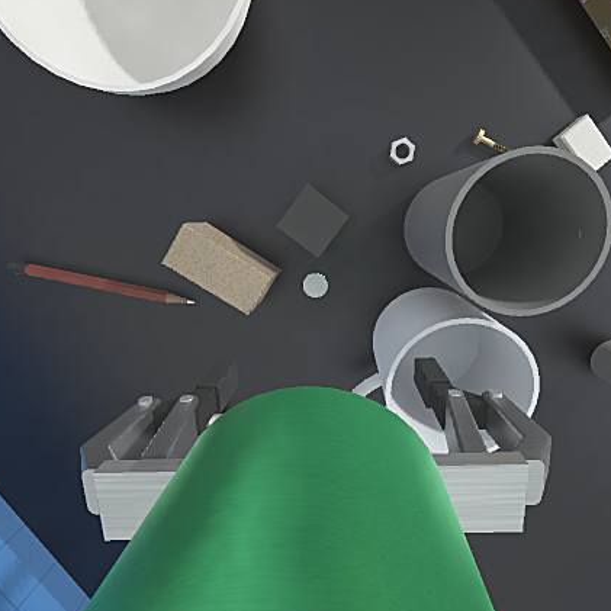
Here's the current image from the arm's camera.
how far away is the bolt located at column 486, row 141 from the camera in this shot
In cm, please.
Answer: 24 centimeters
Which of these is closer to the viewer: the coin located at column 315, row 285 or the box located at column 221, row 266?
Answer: The box
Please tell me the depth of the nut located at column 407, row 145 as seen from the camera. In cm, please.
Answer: 25 centimeters
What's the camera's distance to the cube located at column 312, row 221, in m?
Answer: 0.24 meters
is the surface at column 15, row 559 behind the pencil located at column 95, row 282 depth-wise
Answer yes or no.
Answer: Yes
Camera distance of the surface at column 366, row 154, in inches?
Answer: 10 inches
